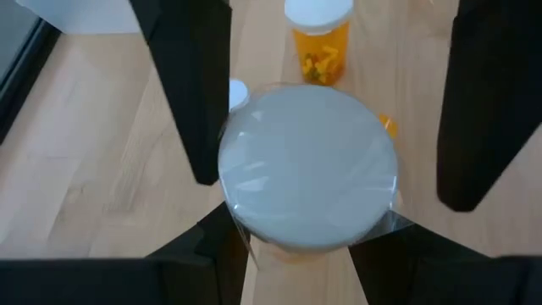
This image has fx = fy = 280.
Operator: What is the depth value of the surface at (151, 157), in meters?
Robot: 0.240 m.
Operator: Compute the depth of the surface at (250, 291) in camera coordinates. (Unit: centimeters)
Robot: 18.0 cm.
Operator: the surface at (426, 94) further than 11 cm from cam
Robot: Yes.
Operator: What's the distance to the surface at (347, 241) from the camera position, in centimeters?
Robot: 5.9 cm.
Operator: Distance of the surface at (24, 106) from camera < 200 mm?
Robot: No.
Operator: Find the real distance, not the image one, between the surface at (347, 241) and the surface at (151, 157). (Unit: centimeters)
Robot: 21.9 cm.
